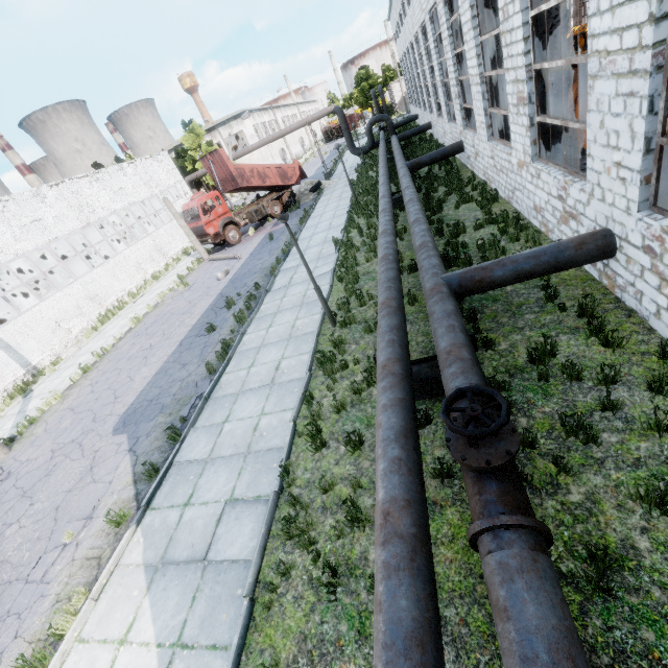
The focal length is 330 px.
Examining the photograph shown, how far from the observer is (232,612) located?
459 cm

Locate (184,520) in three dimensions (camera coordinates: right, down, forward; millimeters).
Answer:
(-2761, 3434, 6156)

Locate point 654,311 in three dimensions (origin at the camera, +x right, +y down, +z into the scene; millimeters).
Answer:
(5214, -365, 5426)

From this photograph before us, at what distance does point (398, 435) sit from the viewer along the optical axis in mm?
4266

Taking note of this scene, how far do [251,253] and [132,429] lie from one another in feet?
44.6

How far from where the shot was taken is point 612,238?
235 inches

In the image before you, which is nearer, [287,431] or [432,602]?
[432,602]

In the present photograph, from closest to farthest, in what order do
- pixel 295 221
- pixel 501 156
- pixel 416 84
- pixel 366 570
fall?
pixel 366 570
pixel 501 156
pixel 295 221
pixel 416 84

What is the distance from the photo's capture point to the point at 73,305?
66.1ft

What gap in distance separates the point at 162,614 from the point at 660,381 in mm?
7970

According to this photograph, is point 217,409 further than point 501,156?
No

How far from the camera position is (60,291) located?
19.6 metres

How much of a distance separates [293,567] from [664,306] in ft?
22.3

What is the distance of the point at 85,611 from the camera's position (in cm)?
534

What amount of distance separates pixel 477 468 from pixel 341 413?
12.1 feet

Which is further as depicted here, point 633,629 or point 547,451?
point 547,451

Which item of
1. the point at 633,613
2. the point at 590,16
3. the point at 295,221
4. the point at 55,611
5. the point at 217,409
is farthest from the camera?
the point at 295,221

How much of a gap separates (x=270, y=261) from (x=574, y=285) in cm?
1364

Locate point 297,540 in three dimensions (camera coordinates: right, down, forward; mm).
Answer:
(-543, 3110, 5039)

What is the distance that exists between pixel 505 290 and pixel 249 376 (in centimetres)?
689

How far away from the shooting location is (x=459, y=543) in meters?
4.20

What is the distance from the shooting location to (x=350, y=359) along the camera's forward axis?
8.11 meters

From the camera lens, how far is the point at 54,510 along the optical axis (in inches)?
309
